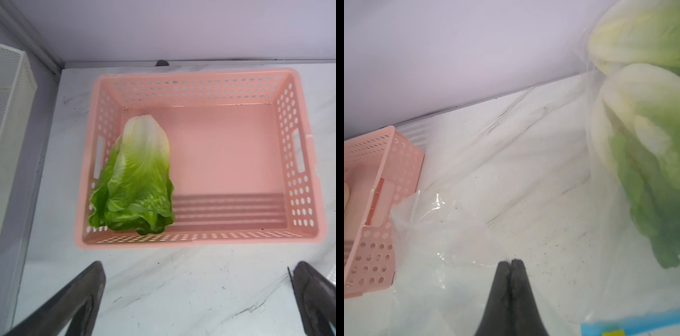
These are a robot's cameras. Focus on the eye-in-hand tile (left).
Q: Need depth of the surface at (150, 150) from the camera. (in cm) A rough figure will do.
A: about 28 cm
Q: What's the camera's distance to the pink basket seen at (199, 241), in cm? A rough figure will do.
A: about 24 cm
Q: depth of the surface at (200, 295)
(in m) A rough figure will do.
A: about 0.30 m
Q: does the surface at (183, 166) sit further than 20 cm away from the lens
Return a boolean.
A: true
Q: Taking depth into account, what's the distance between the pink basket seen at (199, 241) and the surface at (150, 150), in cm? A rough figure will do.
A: about 13 cm
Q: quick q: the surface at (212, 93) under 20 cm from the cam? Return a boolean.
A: false
